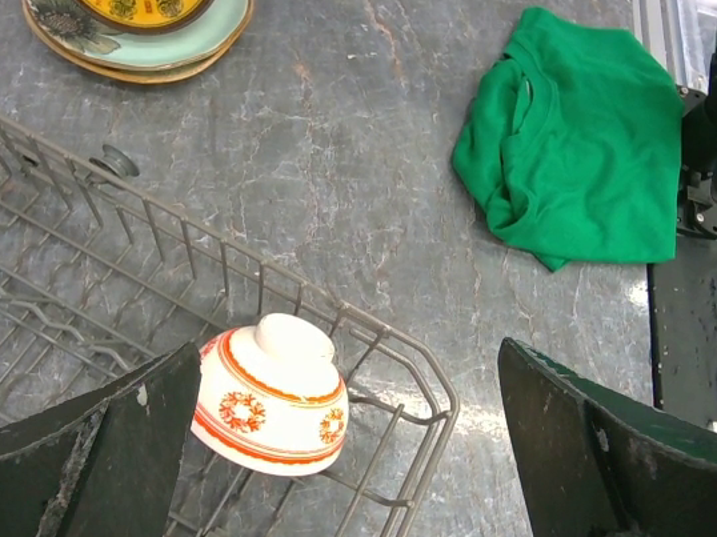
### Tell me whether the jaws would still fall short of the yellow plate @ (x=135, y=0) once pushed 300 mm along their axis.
yep

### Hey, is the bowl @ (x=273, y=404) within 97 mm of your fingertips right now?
nope

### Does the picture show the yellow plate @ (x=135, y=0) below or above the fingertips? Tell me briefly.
In the picture, the yellow plate @ (x=135, y=0) is above the fingertips.

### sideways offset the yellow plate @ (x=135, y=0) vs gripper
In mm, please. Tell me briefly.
Something like 188 mm to the left.

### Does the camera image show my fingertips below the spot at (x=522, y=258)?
Yep.

